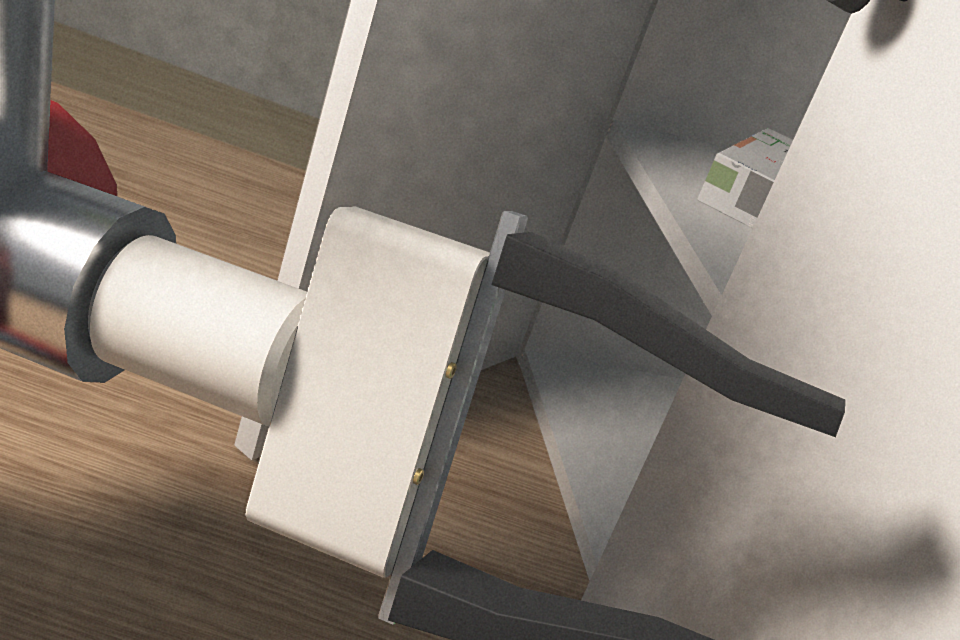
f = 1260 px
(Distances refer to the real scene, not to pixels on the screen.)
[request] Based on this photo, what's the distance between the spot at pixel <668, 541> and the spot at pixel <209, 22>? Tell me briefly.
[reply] roughly 3130 mm
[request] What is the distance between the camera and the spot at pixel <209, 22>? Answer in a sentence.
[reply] That's 3429 mm.
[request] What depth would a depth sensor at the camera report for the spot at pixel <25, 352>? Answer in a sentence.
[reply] The camera is 402 mm from the spot at pixel <25, 352>.
